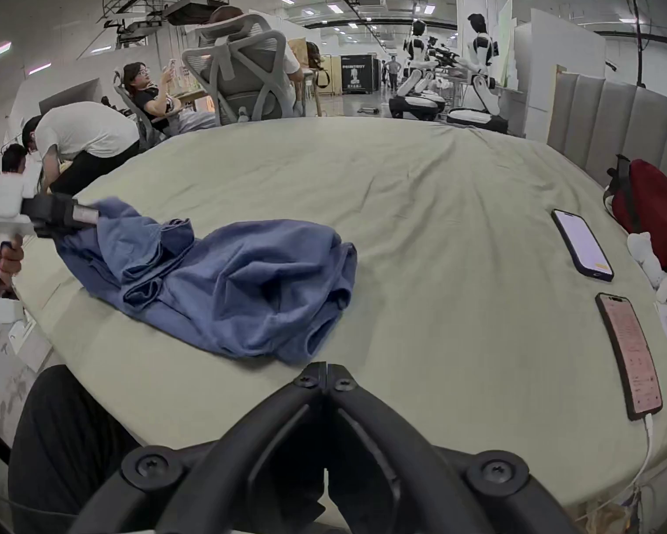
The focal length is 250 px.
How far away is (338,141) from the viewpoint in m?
0.621

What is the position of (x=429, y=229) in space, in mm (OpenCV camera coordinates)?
(123, -47, 303)

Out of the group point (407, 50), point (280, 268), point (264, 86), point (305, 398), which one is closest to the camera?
point (305, 398)

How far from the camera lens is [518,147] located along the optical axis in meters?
0.636

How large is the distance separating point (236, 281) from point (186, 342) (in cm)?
8.0

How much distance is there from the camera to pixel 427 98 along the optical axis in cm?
293.7

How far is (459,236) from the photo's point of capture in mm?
291

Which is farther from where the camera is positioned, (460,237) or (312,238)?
(460,237)

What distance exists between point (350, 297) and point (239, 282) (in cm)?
9.6

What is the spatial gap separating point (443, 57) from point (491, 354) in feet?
10.355

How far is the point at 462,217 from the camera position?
321 millimetres

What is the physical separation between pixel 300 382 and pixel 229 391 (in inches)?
4.52

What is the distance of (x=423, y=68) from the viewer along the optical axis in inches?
99.12

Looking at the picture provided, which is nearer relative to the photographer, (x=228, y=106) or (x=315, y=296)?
(x=315, y=296)

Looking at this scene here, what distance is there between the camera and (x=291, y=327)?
18.0 centimetres

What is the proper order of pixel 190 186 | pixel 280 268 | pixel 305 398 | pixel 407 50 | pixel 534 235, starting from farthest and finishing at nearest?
1. pixel 407 50
2. pixel 190 186
3. pixel 534 235
4. pixel 280 268
5. pixel 305 398

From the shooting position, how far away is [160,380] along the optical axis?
16.9cm

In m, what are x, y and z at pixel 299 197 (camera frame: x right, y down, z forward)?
(-0.055, -0.111, 0.384)

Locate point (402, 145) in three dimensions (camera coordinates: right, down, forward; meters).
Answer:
(0.179, -0.312, 0.581)

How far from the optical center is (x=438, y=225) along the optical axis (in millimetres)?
310

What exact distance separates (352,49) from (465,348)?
7649 mm

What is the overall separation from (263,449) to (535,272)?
320 mm

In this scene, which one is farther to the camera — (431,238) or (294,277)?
(431,238)
